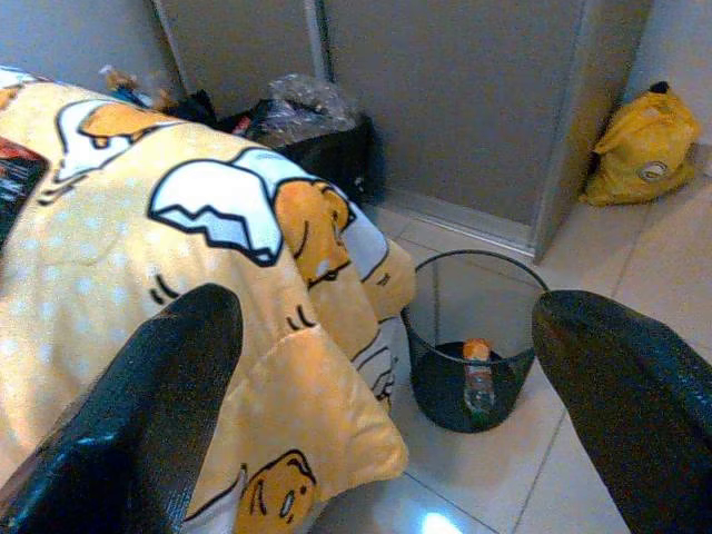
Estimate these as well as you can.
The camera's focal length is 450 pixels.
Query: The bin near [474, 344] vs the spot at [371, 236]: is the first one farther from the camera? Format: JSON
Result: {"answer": true}
